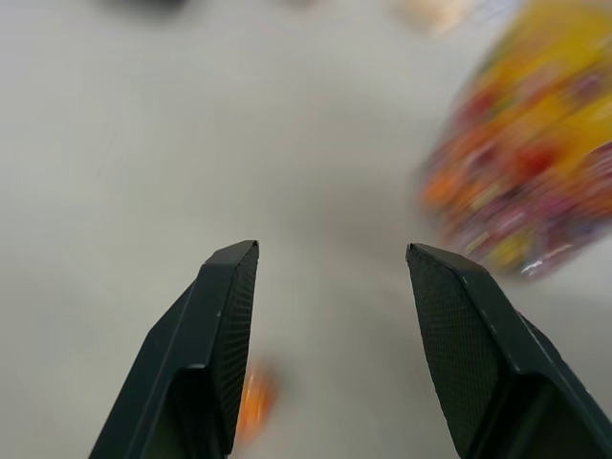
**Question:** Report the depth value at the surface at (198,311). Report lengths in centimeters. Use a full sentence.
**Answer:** Measured from the camera, the surface at (198,311) is 6.5 centimeters away.

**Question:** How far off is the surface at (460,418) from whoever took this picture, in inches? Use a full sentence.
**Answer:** From the lens, the surface at (460,418) is about 2.7 inches away.

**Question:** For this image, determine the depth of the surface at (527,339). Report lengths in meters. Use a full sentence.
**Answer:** The surface at (527,339) sits 0.062 meters from the camera.

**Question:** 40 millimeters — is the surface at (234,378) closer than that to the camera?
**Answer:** No

